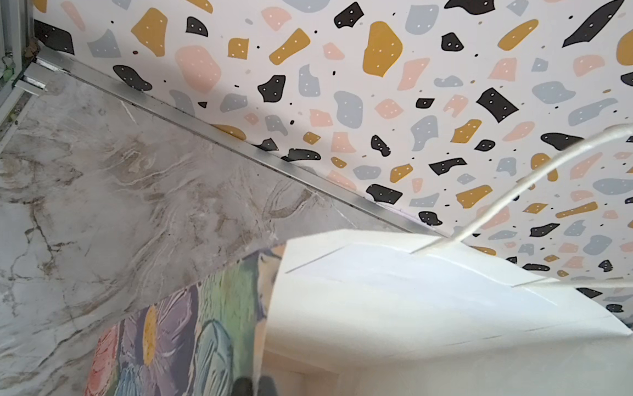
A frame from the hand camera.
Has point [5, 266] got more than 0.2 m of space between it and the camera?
yep
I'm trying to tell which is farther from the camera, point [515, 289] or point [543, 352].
point [543, 352]
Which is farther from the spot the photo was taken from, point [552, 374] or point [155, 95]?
point [155, 95]
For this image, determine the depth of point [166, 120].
0.431 m
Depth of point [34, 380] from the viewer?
0.252 m
